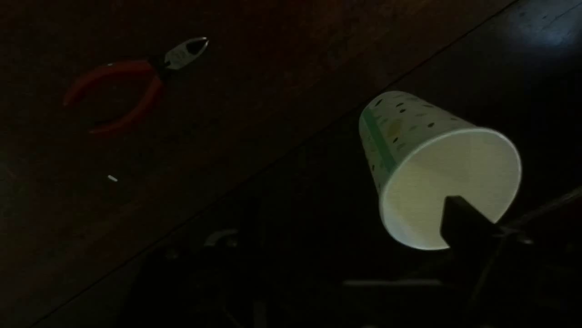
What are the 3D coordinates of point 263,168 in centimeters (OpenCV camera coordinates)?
(-2.8, 0.3, 31.5)

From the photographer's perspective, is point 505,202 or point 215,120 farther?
point 215,120

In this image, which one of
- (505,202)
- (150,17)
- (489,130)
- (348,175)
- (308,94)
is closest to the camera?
(489,130)

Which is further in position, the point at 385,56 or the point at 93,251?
the point at 93,251

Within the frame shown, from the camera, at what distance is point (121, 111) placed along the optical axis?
0.919ft

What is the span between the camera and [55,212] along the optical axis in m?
0.33

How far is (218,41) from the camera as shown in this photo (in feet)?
0.84

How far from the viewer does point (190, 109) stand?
11.08 inches

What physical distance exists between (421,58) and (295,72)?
0.340 feet

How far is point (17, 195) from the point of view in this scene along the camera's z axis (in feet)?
1.03

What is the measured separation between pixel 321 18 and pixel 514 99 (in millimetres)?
188

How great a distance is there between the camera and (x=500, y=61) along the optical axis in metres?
0.28

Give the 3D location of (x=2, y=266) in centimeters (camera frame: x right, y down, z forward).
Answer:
(-30.9, 10.8, 35.6)

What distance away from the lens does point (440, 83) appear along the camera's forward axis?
0.932 feet

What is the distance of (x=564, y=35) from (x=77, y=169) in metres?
0.43

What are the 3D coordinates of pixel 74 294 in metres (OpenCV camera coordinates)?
(-0.249, 0.147, 0.382)

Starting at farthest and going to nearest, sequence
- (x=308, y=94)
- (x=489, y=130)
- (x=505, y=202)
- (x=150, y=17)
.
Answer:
(x=308, y=94) > (x=150, y=17) > (x=505, y=202) > (x=489, y=130)

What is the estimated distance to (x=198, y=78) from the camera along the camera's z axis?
269 millimetres

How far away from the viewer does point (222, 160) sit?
0.31 metres

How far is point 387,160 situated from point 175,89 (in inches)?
6.99

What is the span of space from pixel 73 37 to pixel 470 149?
0.965 feet

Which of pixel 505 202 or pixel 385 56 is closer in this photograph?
pixel 505 202

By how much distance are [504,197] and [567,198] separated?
0.695 ft
